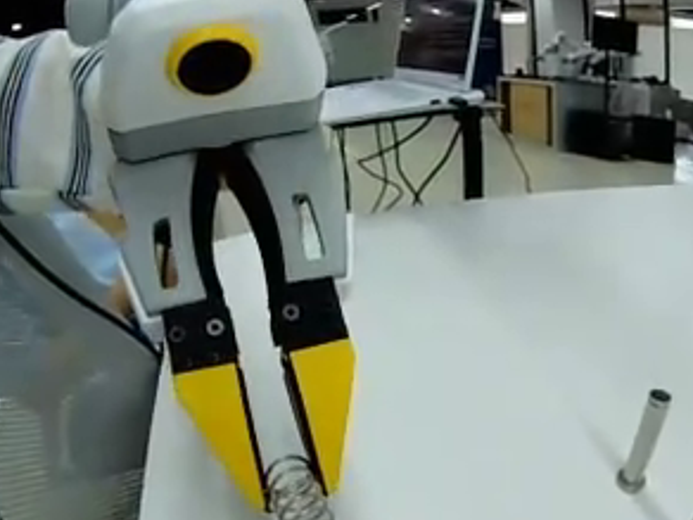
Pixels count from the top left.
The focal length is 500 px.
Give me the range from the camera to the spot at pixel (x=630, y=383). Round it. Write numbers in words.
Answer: twenty-nine centimetres
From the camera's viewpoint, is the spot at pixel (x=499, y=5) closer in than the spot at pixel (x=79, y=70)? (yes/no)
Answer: no
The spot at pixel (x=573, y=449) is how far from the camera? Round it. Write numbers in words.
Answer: twenty-four centimetres
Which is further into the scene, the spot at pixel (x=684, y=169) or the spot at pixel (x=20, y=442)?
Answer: the spot at pixel (x=684, y=169)
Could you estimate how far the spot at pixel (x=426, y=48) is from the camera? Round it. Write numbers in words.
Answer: seventy-two centimetres
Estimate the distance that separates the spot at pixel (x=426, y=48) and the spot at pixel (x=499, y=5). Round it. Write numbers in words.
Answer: five hundred seventy-six centimetres
